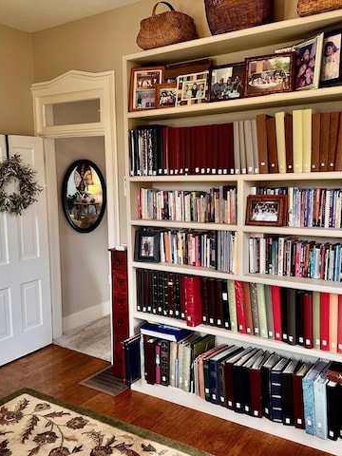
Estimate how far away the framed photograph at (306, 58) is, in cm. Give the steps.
Edges: (308, 39), (308, 89)
Real span ≈ 28.1 cm
Apparent span = 89 - 39 = 50 px
Focal length ≈ 420 px
Distance from the camera = focal length × real span / apparent span = 420 × 28.1 / 50 = 236.0 cm
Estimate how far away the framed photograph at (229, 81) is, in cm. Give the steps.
Edges: (227, 64), (227, 100)
Real span ≈ 22.3 cm
Apparent span = 100 - 64 = 36 px
Distance from the camera = focal length × real span / apparent span = 420 × 22.3 / 36 = 260.2 cm
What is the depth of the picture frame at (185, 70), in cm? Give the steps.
Edges: (163, 74), (212, 65)
Real span ≈ 32.8 cm
Apparent span = √((212 - 163)² + (74 - 65)²) = 50 px
Distance from the camera = focal length × real span / apparent span = 420 × 32.8 / 50 = 275.5 cm
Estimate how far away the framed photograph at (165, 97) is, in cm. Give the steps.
Edges: (165, 83), (165, 107)
Real span ≈ 16.6 cm
Apparent span = 107 - 83 = 24 px
Distance from the camera = focal length × real span / apparent span = 420 × 16.6 / 24 = 290.5 cm
